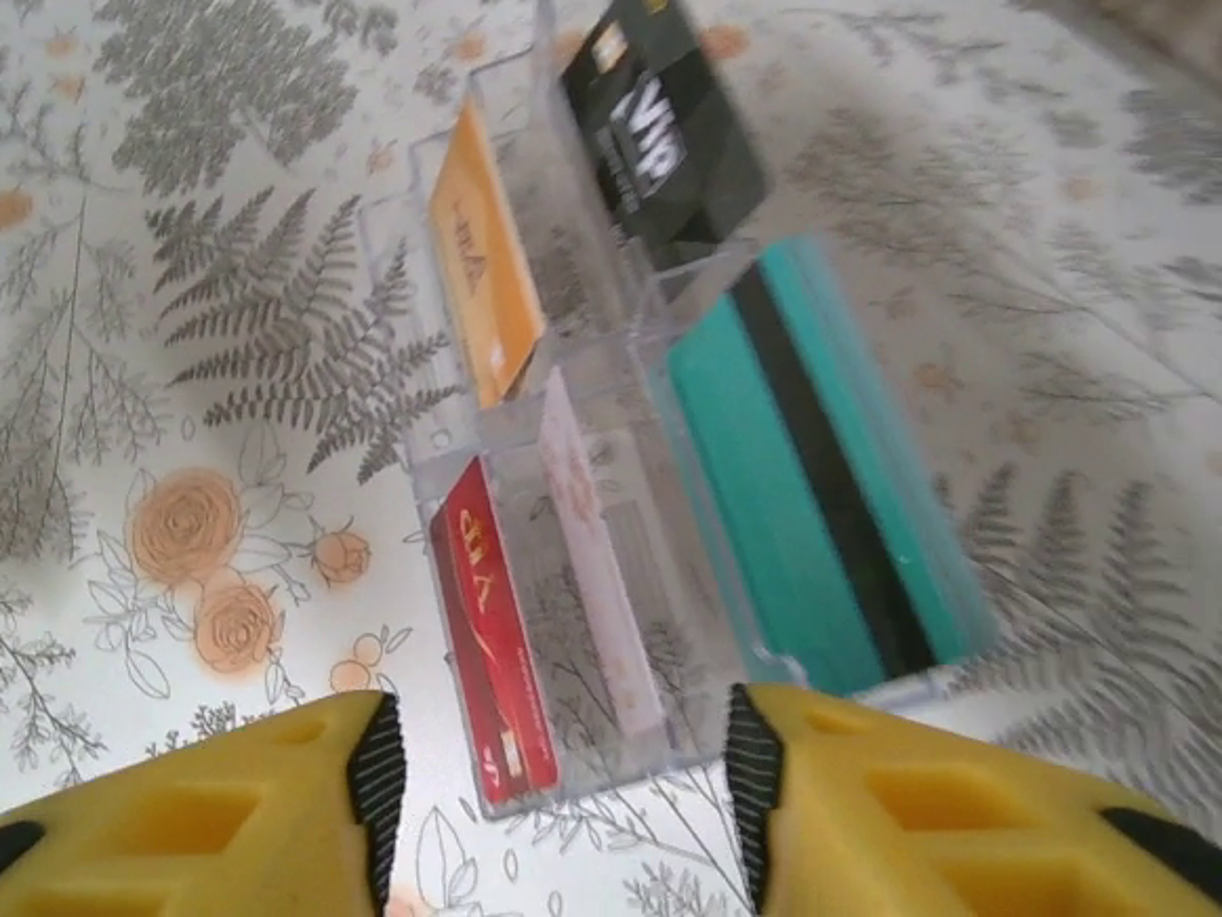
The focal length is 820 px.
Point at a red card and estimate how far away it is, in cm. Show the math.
Location: (510, 728)
Edge pixels: (454, 483), (523, 793)
Span in pixels = sqrt((523 - 454)^2 + (793 - 483)^2) = 318 px
Real span: about 8.5 cm
Distance from the camera = focal length * real span / span in pixels = 820 * 8.5 / 318 = 21.9 cm
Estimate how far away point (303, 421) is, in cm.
28.8
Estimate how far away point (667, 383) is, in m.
0.20
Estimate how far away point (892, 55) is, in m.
0.33
